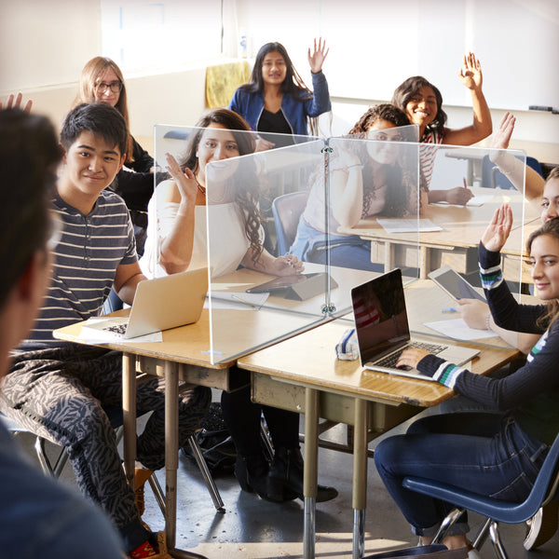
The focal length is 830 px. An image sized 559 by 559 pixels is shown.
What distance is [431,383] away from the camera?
81.4 inches

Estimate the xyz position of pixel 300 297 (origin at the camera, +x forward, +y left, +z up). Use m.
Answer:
(2.60, -0.07, -0.06)

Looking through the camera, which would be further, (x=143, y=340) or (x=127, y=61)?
(x=127, y=61)

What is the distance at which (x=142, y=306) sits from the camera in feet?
7.62

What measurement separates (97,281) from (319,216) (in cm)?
72

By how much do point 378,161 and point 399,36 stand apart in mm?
4987

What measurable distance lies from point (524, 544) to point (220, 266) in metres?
1.22

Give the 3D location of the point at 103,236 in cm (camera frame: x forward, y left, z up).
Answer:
(252, 53, 13)

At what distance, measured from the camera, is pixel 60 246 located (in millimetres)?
2445

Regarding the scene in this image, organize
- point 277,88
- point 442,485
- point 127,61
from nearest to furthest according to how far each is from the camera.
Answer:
point 442,485, point 277,88, point 127,61

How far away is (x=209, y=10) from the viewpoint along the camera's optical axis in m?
7.55

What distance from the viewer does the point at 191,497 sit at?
2.74 meters

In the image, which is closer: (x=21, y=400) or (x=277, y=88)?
(x=21, y=400)

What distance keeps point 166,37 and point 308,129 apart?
2757 millimetres

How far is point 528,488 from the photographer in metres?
1.92

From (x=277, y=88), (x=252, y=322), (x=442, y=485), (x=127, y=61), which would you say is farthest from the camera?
(x=127, y=61)

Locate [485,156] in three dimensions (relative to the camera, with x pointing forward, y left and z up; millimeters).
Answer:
(2465, -612, 366)

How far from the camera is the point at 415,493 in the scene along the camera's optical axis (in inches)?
82.7

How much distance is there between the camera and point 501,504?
1.93 m

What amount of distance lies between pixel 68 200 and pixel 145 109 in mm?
4176

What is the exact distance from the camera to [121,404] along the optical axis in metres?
2.43

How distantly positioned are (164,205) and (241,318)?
0.54 meters

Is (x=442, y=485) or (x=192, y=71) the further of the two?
(x=192, y=71)
